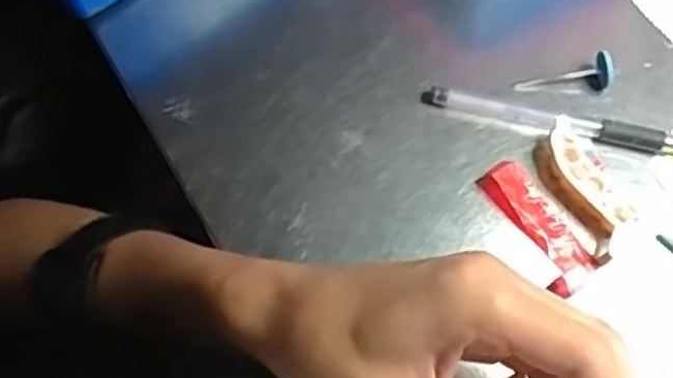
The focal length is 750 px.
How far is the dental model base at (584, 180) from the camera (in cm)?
33.9
